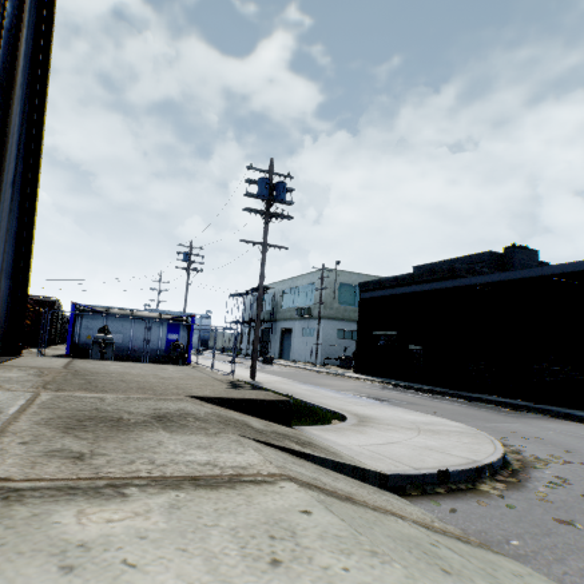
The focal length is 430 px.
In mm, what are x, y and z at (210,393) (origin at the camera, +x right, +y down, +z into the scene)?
(-1607, 1989, 8079)

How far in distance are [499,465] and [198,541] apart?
268 inches

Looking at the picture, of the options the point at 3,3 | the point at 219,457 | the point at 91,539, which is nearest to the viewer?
the point at 91,539

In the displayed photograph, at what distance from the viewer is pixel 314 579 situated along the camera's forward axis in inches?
72.7

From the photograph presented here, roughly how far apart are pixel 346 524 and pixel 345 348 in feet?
133

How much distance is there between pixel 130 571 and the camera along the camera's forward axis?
67.3 inches

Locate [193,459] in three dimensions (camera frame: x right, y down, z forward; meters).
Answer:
(-0.85, 1.42, 3.49)

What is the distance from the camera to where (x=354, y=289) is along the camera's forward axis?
45.9 m

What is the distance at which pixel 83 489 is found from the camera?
2.53 meters

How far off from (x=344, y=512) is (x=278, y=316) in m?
51.4

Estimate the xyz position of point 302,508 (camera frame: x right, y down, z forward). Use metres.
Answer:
(0.06, 1.38, 2.67)

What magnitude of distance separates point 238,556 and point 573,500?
19.5 ft

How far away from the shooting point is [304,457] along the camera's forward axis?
5084mm

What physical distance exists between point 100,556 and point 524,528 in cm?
465

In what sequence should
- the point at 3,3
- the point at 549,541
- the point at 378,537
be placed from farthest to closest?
the point at 3,3
the point at 549,541
the point at 378,537

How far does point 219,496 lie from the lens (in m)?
2.70

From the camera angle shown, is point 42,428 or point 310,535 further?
point 42,428

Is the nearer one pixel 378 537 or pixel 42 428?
pixel 378 537

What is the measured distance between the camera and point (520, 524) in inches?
191

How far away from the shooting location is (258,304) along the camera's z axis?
61.2 feet

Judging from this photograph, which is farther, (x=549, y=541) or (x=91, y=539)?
(x=549, y=541)

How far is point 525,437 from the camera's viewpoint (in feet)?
36.5

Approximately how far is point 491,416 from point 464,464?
31.6 feet
